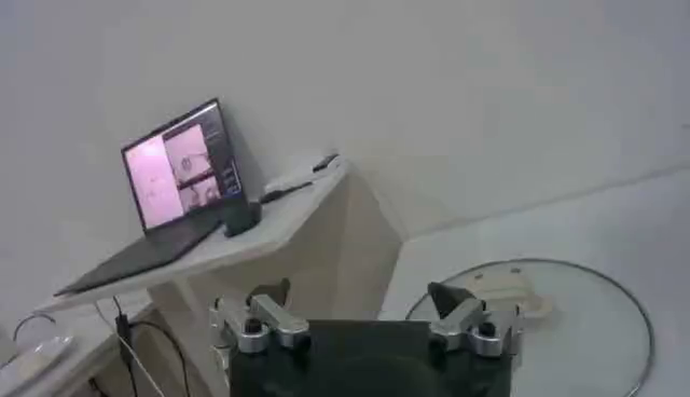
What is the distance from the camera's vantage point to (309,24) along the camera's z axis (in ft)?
2.374

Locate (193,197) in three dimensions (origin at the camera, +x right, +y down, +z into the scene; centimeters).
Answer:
(-38.7, -1.3, 90.3)

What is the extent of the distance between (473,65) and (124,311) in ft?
4.115

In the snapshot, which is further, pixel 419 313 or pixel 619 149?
pixel 619 149

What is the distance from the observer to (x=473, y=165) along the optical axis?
0.710 m

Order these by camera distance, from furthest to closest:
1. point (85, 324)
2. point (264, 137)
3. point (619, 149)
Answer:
point (85, 324)
point (264, 137)
point (619, 149)

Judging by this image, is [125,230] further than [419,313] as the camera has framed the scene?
Yes

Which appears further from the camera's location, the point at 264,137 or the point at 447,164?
the point at 264,137

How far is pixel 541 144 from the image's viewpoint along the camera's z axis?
0.659 m

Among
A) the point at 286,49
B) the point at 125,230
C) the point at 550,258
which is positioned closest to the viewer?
the point at 550,258

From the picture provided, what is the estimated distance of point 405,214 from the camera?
0.791 meters

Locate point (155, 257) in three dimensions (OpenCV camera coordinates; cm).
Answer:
(-35.4, 10.1, 65.9)

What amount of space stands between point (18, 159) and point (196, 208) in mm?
781

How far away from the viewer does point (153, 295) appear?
3.010 feet

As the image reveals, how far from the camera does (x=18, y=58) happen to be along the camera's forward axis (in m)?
1.024

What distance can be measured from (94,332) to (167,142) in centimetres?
75.2

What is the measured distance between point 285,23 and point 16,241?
1381mm

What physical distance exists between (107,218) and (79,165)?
180mm

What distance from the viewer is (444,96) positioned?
26.99 inches

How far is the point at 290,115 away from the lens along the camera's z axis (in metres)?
0.805

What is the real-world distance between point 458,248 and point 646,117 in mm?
380

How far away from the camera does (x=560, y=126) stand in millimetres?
640

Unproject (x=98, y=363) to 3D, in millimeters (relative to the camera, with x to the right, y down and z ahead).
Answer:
(-748, 483, 1068)
